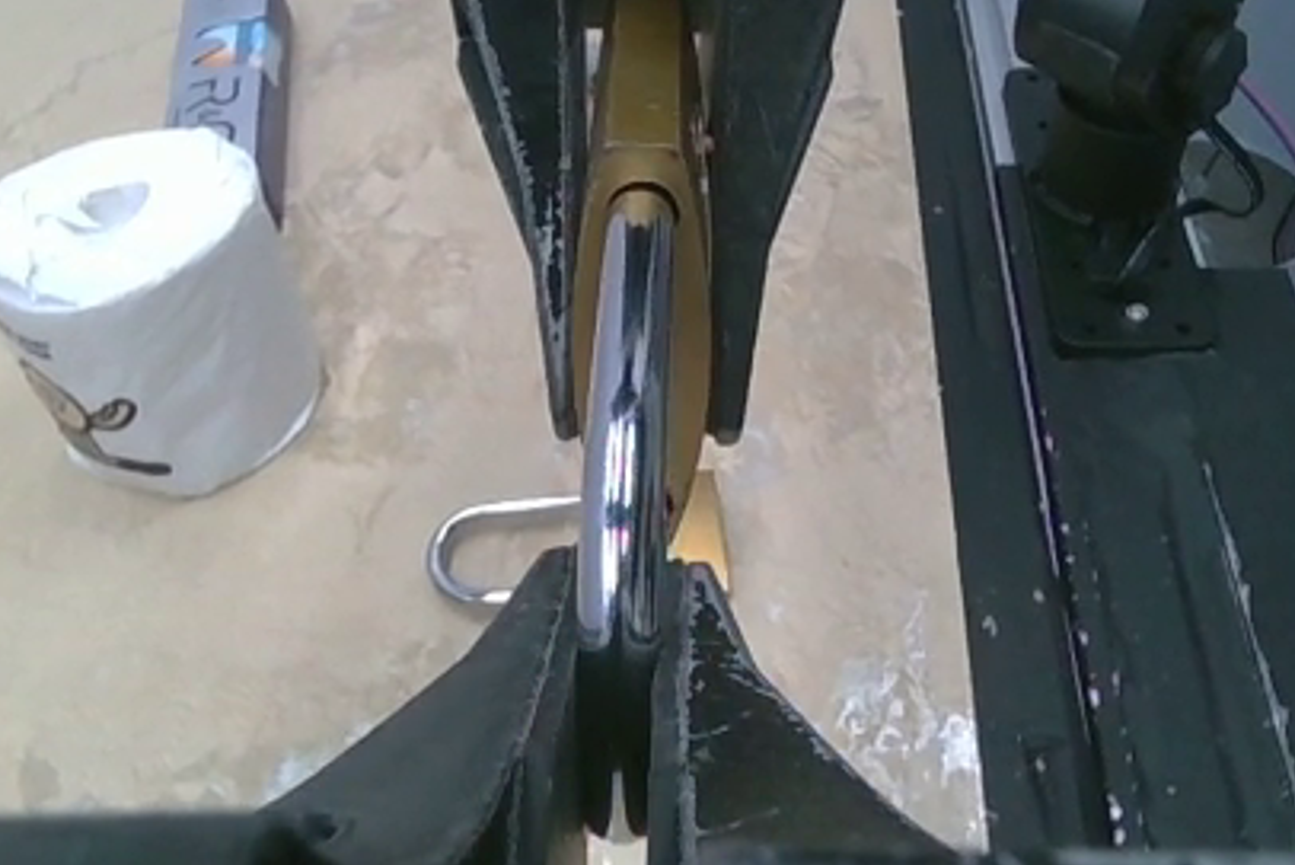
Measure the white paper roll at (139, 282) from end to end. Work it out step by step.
Actual size ~ 14.3 cm
Edge pixels: (75, 148), (231, 476)
Apparent size = sqrt((231 - 75)**2 + (476 - 148)**2) = 363 px
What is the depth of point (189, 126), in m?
0.607
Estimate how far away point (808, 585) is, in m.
0.476
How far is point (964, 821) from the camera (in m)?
0.414
